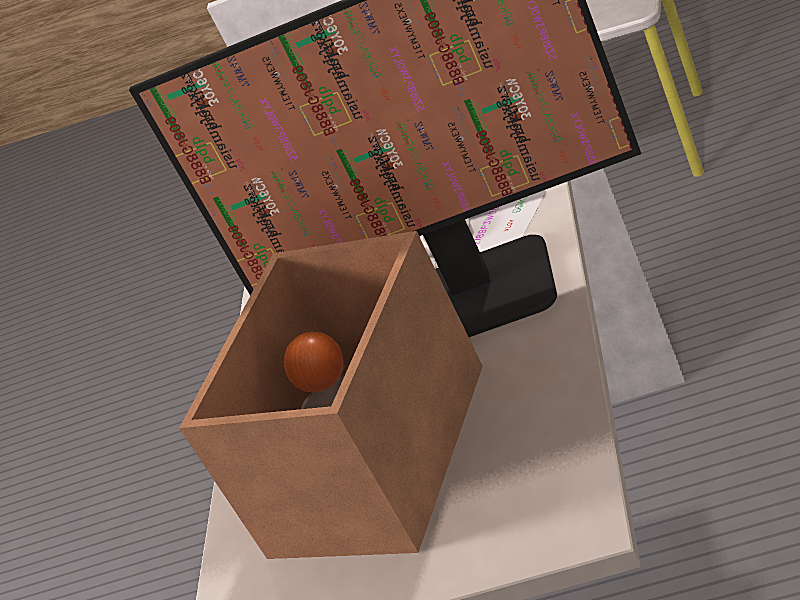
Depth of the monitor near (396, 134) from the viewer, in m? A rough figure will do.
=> Around 1.8 m.
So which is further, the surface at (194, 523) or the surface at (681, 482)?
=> The farther one is the surface at (194, 523).
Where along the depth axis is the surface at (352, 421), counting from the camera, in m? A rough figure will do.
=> Roughly 1.5 m from the viewpoint.
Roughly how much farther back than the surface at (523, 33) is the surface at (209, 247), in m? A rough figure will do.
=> Estimated 2.6 m.
